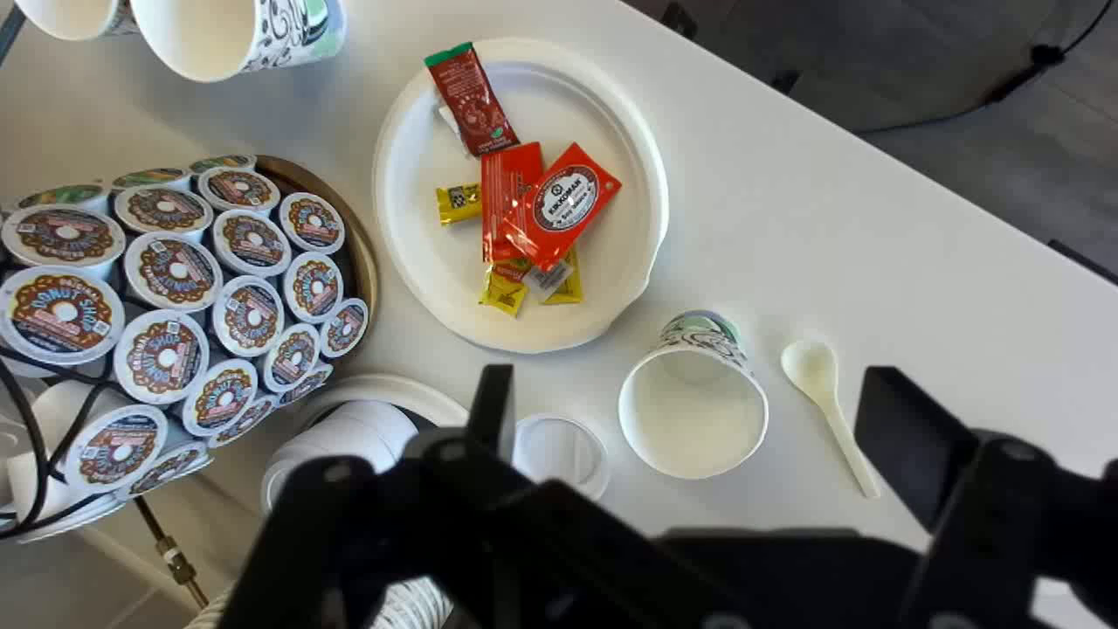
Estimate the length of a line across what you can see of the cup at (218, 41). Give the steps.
Actual size ≈ 12.5 cm
Opposite edges: (147, 41), (343, 41)
Size in pixels = 343 - 147 = 196 px
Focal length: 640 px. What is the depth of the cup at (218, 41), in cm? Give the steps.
Depth = focal length · actual size / size in pixels = 640 · 12.5 / 196 = 40.8 cm
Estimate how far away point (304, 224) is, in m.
0.47
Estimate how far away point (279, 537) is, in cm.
9.2
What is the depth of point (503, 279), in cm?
49.9
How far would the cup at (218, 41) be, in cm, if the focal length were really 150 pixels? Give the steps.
Depth = focal length · actual size / size in pixels = 150 · 12.5 / 196 = 9.6 cm
